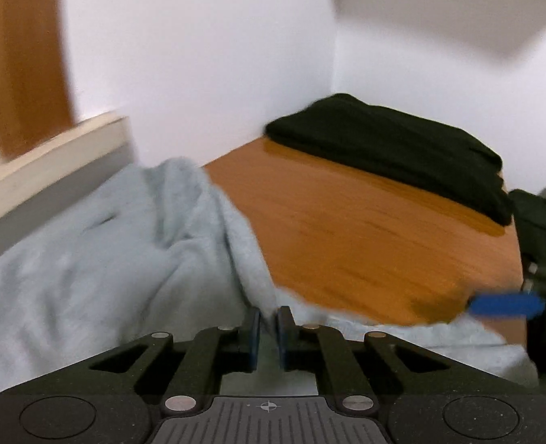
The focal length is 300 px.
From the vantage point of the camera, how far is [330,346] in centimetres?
8.3

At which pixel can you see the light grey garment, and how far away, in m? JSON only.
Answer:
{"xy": [80, 256], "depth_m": 0.190}

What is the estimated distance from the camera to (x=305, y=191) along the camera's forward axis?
0.351 metres

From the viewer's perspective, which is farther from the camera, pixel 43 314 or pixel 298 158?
pixel 298 158

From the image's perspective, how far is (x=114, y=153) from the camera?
27.0cm

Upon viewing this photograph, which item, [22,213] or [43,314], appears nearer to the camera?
[43,314]

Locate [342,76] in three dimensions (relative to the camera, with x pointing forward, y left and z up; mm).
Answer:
(622, -160, 336)

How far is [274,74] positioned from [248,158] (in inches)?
6.65

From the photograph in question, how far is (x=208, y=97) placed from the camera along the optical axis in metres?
0.362

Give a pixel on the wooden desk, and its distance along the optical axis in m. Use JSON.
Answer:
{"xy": [363, 240], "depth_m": 0.286}

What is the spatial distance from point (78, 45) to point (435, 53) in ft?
2.013

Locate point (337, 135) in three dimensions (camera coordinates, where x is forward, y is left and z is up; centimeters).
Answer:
(43.9, -9.8, 13.2)

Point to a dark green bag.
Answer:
(545,224)

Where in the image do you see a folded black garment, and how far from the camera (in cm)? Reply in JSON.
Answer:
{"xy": [387, 147], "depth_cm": 41.4}

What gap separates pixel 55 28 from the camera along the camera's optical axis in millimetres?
150

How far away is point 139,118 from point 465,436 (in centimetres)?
34.2

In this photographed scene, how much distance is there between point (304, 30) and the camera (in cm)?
47.8

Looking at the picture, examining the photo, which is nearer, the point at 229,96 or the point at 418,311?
the point at 418,311

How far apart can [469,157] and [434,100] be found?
199 millimetres

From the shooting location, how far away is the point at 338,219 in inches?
12.22

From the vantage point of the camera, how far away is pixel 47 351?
0.436 feet
